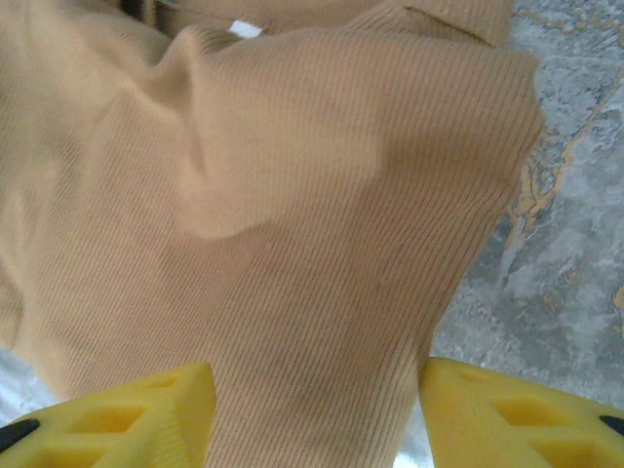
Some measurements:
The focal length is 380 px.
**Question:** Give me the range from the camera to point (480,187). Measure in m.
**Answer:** roughly 0.10 m

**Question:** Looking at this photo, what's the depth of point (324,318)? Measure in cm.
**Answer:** roughly 10 cm

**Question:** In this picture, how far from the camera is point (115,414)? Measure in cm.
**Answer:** roughly 7 cm

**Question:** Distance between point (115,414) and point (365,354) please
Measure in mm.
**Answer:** roughly 59 mm

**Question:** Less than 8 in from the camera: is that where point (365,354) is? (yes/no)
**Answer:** yes

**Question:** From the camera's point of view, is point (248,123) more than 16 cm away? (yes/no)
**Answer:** no

